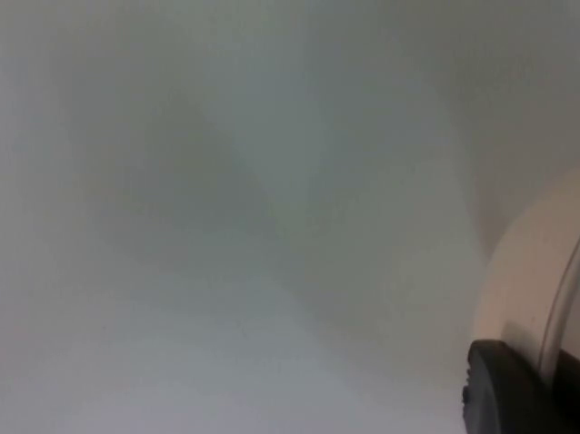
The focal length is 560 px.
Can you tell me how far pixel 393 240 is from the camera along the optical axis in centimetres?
21.8

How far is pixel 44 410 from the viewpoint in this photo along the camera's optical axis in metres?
0.225

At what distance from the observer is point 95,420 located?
0.738ft

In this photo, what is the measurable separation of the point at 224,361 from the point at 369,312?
0.061 meters

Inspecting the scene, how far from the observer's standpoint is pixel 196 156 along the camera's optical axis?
0.215 m

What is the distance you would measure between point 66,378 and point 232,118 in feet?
0.401

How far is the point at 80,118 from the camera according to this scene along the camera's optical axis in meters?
0.214

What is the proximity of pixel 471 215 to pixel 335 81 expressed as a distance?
0.243ft

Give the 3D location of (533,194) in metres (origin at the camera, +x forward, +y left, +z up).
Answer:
(0.218, -0.094, 0.009)

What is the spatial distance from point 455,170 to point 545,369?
4.55 inches

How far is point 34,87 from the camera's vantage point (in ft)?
0.699

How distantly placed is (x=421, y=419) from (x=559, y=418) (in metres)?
0.145

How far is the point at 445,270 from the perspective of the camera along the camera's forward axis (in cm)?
22.0

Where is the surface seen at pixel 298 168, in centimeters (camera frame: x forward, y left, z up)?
(21.3, -0.3, 1.9)

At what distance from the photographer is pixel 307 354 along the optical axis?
0.223 m

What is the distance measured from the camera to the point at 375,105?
0.210 meters

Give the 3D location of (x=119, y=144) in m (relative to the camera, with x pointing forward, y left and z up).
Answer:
(0.215, 0.065, 0.028)

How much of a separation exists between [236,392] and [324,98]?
121mm
